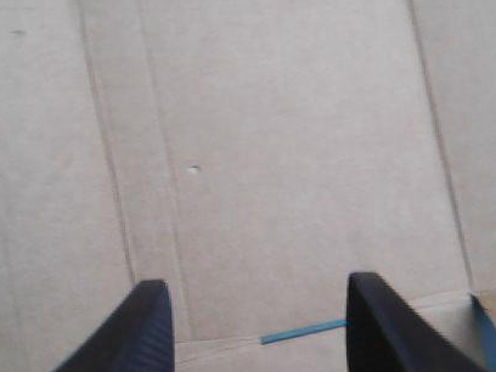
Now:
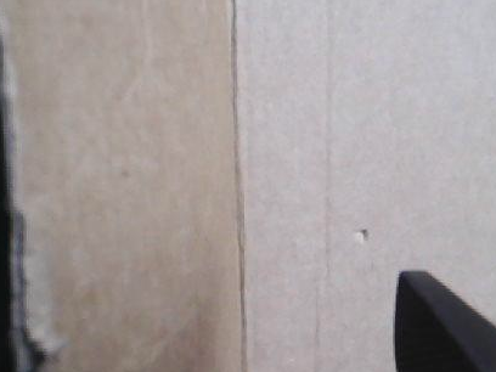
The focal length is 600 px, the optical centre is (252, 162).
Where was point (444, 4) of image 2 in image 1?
[225, 28]
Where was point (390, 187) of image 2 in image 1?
[210, 139]
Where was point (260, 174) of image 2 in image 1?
[117, 135]
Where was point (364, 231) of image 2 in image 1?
[196, 167]
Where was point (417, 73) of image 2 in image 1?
[215, 69]
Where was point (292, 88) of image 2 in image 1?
[129, 85]
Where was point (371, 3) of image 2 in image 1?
[174, 34]
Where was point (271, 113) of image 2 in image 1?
[118, 101]
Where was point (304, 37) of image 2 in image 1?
[133, 57]
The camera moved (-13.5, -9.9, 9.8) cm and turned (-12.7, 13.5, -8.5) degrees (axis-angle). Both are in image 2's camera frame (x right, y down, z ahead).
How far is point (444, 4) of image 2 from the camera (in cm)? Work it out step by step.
In image 1: (225, 28)
Lens distortion: small
Corrected for the turn = (225, 28) rotated by (12.7, -13.5, 8.5) degrees = (104, -144)
Shift in x = 104 - 444 = -340 px
Pixels from centre = 104 - 252 = -148 px
Depth = (focal length * move right - pixels from centre * move ahead) / shift = (600 * (-13.5) - (-148) * 9.8) / (-340) = (-8100 - (-1450.4)) / (-340) = -6649.6 / (-340) = 19.6 cm
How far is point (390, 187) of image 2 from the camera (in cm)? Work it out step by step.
In image 1: (210, 139)
Lens distortion: small
Corrected for the turn = (210, 139) rotated by (12.7, -13.5, 8.5) degrees = (73, -20)
Shift in x = 73 - 390 = -317 px
Pixels from centre = 73 - 252 = -179 px
Depth = (focal length * move right - pixels from centre * move ahead) / shift = (600 * (-13.5) - (-179) * 9.8) / (-317) = (-8100 - (-1754.2)) / (-317) = -6345.8 / (-317) = 20.0 cm
